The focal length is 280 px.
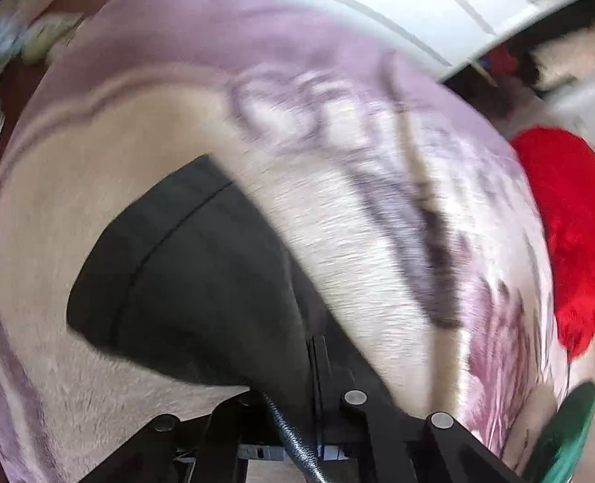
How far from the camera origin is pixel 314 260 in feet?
0.726

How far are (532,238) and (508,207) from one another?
0.158m

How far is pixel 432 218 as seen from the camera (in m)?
0.296

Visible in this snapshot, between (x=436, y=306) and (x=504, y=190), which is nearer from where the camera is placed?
(x=436, y=306)

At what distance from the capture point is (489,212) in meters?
0.396

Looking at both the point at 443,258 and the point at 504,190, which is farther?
the point at 504,190

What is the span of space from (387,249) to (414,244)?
37mm

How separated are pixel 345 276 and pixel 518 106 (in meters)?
1.718

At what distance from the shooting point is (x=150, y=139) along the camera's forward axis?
0.666 ft

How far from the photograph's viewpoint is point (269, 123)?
0.826ft

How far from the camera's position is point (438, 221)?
0.297 meters

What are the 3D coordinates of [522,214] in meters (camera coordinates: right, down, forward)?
(0.534, -0.078, 0.511)

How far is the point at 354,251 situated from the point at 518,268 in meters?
0.405

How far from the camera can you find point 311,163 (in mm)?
258

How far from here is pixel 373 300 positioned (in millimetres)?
231

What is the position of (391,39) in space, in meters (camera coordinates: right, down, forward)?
(0.338, -0.765, 0.807)

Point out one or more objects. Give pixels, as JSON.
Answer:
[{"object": "bright red quilt", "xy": [580, 237]}, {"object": "folded green garment", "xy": [568, 438]}]
